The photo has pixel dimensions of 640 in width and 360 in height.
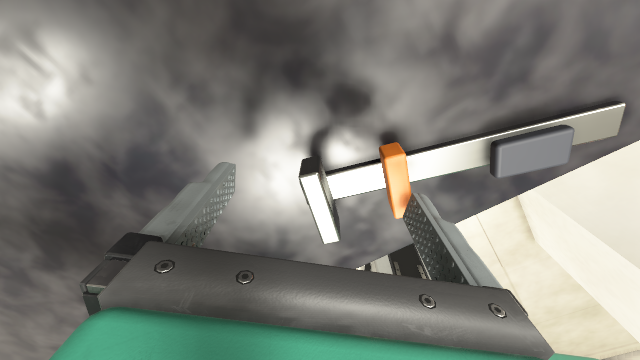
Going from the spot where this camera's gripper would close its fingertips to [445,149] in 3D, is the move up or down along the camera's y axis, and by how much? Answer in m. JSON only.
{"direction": "up", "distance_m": 0.029}

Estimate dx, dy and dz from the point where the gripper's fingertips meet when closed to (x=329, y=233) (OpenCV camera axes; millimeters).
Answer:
(5, 31, 19)

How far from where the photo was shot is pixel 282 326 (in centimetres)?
5.9

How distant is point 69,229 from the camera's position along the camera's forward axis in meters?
0.235

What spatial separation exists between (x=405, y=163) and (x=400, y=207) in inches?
1.33

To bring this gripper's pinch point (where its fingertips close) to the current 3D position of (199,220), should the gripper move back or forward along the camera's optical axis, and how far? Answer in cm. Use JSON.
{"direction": "back", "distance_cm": 5.3}

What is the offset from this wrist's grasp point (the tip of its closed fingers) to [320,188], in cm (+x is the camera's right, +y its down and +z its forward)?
(-0.2, -0.2, 0.1)

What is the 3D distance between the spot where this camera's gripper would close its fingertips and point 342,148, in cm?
4.3

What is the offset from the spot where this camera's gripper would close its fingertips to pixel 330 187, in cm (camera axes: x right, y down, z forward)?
(0.6, -0.2, 3.3)

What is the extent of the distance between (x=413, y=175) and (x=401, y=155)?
1.50 inches

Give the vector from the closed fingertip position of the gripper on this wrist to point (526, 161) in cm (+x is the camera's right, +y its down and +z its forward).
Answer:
(13.0, -1.9, 0.0)

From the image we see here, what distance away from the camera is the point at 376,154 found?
0.632ft

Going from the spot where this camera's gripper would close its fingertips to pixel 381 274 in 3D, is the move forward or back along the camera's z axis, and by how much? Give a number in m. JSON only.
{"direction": "back", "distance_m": 0.087}

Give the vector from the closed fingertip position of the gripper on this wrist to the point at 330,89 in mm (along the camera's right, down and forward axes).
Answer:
(5, -68, 6)

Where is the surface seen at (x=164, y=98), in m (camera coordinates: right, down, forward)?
(-0.106, -0.056, 0.176)

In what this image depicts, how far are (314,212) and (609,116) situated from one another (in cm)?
20.2

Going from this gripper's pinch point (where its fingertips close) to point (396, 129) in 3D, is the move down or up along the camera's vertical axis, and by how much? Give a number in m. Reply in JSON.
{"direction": "up", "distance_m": 0.043}

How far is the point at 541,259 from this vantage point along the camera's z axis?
4.673 feet

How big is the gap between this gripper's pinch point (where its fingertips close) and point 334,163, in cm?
3.9

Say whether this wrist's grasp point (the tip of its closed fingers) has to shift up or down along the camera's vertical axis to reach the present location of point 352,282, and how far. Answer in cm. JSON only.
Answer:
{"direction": "down", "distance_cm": 2.1}
